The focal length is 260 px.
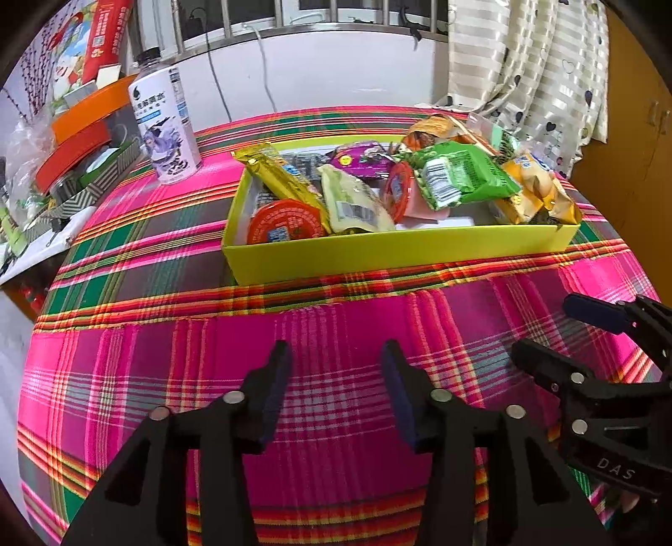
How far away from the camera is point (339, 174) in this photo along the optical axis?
0.156m

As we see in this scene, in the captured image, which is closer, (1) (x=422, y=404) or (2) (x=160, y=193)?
(1) (x=422, y=404)

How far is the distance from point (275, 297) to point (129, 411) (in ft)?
0.389

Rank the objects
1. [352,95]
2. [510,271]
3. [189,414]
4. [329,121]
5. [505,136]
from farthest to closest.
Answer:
[352,95] > [329,121] > [505,136] > [510,271] > [189,414]

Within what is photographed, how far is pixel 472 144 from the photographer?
158 mm

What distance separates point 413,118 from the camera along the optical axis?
39.8 centimetres

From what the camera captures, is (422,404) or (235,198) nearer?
(422,404)

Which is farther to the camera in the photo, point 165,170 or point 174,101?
point 165,170

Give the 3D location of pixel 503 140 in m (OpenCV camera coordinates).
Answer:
(0.165, -0.137, 0.183)

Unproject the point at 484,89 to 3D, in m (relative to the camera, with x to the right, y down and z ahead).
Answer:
(0.359, -0.459, 0.406)

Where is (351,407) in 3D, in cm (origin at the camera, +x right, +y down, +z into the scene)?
(0.8, 5.8, 11.0)

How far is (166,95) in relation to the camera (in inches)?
7.12

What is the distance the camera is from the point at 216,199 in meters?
0.227

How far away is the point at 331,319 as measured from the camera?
0.139 meters

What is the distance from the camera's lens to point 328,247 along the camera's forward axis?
137 mm

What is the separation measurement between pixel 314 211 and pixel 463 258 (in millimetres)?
103

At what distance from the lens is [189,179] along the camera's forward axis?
10.46 inches

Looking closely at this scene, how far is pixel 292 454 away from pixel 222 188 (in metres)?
0.245

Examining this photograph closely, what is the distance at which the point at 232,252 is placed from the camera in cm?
13.2

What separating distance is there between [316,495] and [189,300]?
0.136 meters

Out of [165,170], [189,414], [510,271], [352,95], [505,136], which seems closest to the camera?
[189,414]

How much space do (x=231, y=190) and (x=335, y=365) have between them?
0.665 ft

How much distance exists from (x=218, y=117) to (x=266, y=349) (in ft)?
2.393
